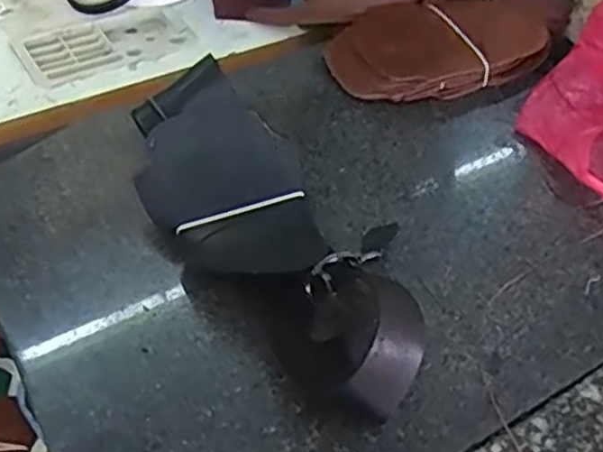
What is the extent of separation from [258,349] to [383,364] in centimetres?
8.0

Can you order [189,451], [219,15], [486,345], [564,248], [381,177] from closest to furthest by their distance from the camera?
[189,451] → [486,345] → [564,248] → [381,177] → [219,15]

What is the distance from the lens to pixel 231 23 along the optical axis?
681 mm

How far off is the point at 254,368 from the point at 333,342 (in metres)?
0.05

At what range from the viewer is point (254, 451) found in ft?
1.16

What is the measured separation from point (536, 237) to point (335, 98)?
7.78 inches

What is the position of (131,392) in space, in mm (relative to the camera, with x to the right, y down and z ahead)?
(-90, 88, 375)

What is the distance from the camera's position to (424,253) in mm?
451

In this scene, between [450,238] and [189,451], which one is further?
[450,238]

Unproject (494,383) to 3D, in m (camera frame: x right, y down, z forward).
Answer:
(0.105, 0.086, 0.385)

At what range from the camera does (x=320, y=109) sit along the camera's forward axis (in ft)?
1.83

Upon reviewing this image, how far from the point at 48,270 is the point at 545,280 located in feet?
1.01

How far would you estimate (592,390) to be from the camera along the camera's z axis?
0.38 meters

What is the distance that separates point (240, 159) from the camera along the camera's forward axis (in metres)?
0.46

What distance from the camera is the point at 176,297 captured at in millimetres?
422

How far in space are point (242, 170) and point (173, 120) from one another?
0.192 feet

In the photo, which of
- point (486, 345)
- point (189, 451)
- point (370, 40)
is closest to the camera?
point (189, 451)

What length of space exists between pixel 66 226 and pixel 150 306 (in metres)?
0.09

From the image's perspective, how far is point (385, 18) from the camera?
2.005 feet

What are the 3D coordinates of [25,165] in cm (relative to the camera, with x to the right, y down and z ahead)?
(-19.5, -4.3, 50.3)

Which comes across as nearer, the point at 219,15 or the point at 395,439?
the point at 395,439

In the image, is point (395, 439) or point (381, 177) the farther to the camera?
point (381, 177)

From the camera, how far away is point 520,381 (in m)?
0.39
